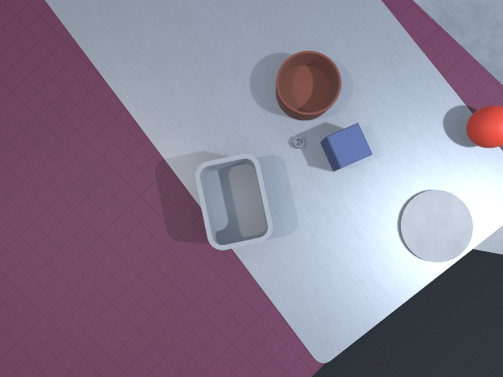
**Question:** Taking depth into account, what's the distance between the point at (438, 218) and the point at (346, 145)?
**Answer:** 14.8 cm

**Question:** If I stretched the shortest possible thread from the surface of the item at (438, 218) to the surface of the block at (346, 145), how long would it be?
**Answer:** 7.6 cm

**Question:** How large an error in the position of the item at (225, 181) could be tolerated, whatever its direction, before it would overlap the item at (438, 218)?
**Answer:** 15.7 cm

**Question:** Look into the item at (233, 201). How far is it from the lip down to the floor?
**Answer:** 5.0 cm

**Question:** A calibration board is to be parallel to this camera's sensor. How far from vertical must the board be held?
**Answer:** 87°

